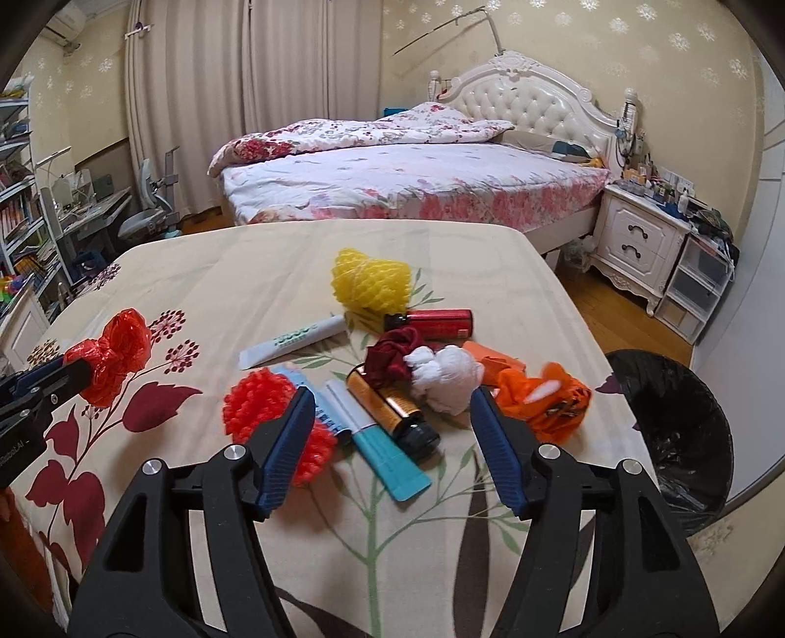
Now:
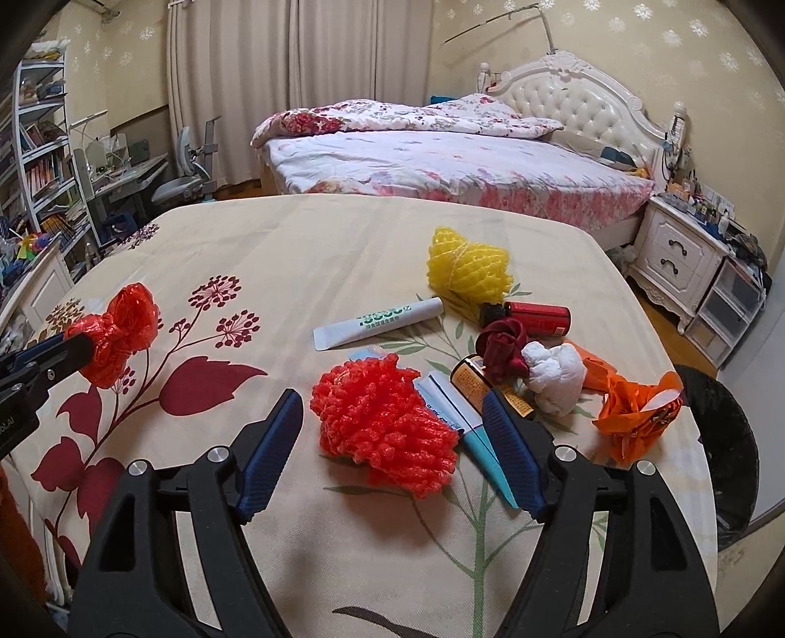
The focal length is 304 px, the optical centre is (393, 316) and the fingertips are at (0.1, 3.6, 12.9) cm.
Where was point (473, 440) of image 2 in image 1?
[361, 440]
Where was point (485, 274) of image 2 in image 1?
[381, 288]
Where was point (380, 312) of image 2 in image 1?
[292, 332]
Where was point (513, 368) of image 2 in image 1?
[391, 373]
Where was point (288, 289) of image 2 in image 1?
[223, 317]
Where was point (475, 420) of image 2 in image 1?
[365, 422]
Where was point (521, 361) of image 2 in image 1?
[399, 366]
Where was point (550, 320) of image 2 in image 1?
[451, 323]
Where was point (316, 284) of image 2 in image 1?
[246, 310]
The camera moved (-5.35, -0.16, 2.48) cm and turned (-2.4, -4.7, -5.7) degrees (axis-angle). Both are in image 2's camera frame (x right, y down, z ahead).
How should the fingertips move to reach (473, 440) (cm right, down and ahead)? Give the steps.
Match in image 1: (361, 440)
Lens distortion: too large to triangulate
Depth by eye ≈ 14.6 cm
Right of the camera ≈ 4.2 cm
Down from the camera ≈ 6.5 cm
From the fingertips = (right, down, depth) − fingertips = (4.2, 6.5, 14.6) − (0.1, 3.6, 12.9) = (4.1, 2.9, 1.7) cm
Would closing now pinch that exact spot? no
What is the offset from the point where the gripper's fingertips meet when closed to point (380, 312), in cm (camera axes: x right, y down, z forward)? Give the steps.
Match in image 1: (292, 332)
Lens distortion: too large to triangulate
Depth by eye ≈ 22.0 cm
Right of the camera = (x − centre x) × depth / focal length = (380 − 393) × 22.0 / 304 = -0.9 cm
Down from the camera = (y − centre y) × depth / focal length = (312 − 316) × 22.0 / 304 = -0.3 cm
From the fingertips = (right, down, depth) − fingertips = (-0.9, -0.3, 22.0) − (0.1, 3.6, 12.9) = (-1.0, -3.9, 9.1) cm
Would closing now pinch that exact spot? no
